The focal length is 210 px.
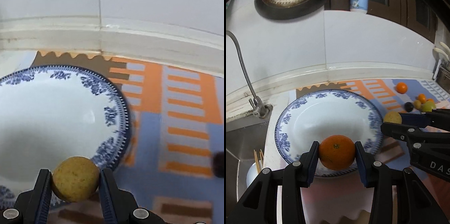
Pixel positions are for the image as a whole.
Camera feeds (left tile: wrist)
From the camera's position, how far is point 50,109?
9.64 inches

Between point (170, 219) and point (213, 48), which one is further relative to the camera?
point (213, 48)

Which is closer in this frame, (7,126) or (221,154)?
(221,154)

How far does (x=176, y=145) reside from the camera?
0.217m

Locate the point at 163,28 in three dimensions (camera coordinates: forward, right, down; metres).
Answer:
(0.312, 0.088, -0.135)

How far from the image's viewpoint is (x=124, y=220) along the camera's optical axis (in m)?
0.074

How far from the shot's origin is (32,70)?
0.290m

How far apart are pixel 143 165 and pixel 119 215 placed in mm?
127

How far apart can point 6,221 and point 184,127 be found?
215 mm

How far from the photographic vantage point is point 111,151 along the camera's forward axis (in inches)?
7.67

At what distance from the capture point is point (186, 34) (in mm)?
309

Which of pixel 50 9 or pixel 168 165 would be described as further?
pixel 50 9

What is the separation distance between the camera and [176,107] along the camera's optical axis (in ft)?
0.846

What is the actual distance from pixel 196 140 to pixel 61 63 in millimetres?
225

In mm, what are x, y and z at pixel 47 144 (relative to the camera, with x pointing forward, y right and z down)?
(209, -67, 34)

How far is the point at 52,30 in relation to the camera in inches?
13.11

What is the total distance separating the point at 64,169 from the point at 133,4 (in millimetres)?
281
